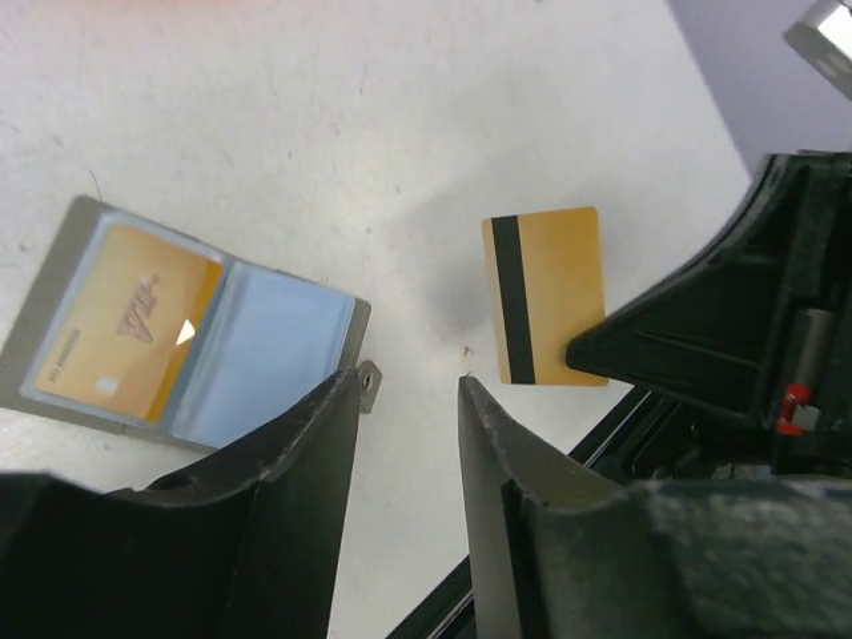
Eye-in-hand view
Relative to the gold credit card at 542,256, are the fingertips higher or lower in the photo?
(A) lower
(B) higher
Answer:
A
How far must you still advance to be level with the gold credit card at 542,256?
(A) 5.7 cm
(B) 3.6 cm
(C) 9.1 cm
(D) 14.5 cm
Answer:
C
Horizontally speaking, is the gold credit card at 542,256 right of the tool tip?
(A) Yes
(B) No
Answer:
A
